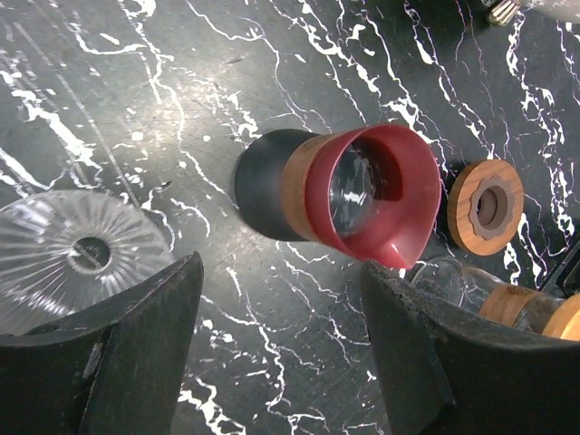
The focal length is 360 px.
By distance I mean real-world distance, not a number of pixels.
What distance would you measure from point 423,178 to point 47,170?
0.235 meters

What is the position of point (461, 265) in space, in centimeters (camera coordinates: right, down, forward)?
(19.5, 5.0, 38.6)

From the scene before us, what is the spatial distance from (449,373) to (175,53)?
26.0 centimetres

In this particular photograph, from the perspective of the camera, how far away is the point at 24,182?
0.742 ft

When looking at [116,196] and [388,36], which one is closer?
[116,196]

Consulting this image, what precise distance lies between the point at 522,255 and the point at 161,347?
0.471m

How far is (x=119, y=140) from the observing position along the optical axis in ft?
0.803

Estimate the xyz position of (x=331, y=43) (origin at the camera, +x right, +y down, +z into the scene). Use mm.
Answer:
(40, -148, 298)

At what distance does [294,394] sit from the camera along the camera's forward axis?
1.079ft

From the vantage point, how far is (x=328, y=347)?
337 mm

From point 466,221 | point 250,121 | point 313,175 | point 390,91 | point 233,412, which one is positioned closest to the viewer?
point 313,175

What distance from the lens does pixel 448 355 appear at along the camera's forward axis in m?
0.068

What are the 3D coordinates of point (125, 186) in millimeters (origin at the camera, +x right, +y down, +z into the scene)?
(-111, -24, 250)

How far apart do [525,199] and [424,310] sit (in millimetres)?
425

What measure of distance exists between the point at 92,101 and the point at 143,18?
67mm

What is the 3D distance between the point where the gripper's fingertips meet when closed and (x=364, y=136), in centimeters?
9.1

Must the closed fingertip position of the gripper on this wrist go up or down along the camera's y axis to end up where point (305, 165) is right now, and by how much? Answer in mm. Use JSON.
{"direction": "up", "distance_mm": 48}

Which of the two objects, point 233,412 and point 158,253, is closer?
point 158,253

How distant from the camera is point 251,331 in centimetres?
30.3

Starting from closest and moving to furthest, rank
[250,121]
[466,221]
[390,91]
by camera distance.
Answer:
[250,121]
[390,91]
[466,221]

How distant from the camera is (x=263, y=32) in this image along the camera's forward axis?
0.900ft

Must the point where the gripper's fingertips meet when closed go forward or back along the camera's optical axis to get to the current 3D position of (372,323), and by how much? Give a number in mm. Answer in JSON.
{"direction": "back", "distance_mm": 23}

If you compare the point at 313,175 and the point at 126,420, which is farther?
the point at 313,175

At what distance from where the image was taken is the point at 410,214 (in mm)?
205

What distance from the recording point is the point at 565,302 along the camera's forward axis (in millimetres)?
248

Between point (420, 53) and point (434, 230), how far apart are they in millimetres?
176

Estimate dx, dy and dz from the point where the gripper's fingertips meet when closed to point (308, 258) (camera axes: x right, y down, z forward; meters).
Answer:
(0.024, 0.016, 0.167)
